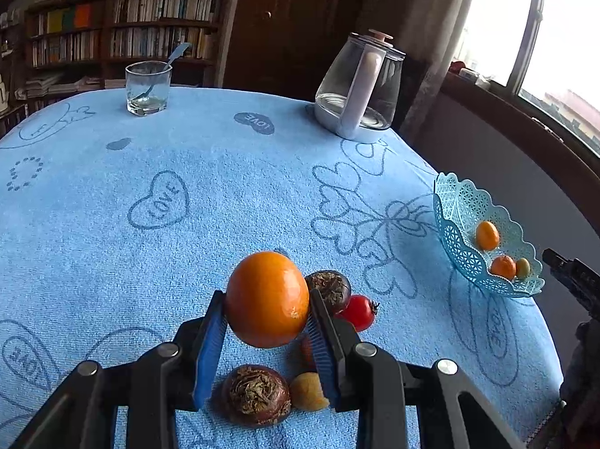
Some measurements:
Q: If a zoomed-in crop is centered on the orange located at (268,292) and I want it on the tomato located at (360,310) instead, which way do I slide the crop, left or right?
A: Right
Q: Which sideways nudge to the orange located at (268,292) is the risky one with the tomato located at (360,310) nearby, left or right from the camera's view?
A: Right
